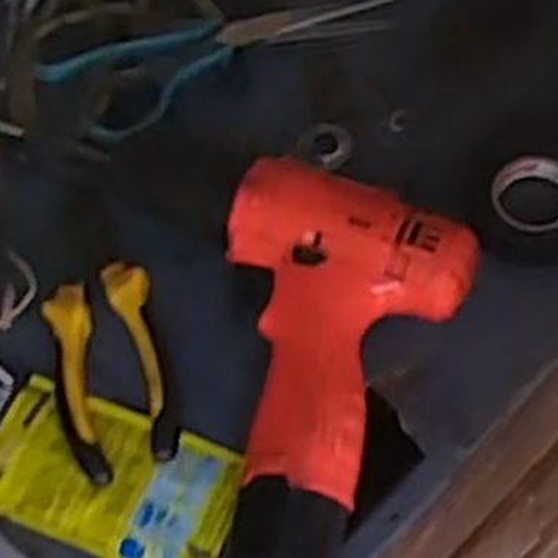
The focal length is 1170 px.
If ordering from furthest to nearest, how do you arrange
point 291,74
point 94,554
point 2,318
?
point 291,74 → point 2,318 → point 94,554

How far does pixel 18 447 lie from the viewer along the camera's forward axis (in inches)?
21.83

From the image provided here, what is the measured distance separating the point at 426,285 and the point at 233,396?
107 millimetres

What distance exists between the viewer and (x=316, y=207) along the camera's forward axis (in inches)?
21.75

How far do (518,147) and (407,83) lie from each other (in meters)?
0.07

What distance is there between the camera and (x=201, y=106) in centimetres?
63.6

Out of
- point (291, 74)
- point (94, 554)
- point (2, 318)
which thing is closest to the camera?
point (94, 554)

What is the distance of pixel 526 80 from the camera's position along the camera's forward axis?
2.102 ft

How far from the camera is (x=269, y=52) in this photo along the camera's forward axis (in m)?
0.66

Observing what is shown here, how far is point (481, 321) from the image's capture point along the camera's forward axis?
56.7cm

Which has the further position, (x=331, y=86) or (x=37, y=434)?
(x=331, y=86)

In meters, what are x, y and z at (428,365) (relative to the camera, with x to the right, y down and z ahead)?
(0.072, 0.042, 0.561)

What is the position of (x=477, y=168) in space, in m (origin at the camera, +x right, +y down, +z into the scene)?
(0.106, -0.059, 0.627)

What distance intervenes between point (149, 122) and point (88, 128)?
0.103 feet

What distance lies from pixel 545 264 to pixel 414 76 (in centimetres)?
14.0

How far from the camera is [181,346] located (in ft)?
1.89

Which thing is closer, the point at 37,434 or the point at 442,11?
the point at 37,434

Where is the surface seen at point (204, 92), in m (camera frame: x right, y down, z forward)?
(-0.040, -0.098, 0.639)

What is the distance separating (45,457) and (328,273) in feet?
0.52

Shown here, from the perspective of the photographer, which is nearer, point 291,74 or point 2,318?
point 2,318

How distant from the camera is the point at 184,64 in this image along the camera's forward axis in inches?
25.27

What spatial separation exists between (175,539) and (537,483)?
9.59 inches

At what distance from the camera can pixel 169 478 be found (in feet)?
1.77
